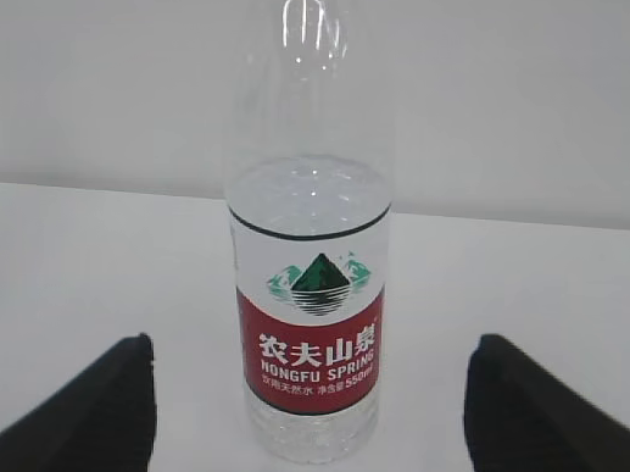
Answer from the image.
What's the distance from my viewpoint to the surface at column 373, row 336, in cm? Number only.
24.7
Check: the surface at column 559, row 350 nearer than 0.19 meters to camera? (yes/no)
no
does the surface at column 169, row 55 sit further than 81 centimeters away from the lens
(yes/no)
no
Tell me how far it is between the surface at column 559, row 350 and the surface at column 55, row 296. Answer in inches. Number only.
12.0
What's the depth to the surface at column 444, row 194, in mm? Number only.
465
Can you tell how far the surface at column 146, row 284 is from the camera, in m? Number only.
0.389
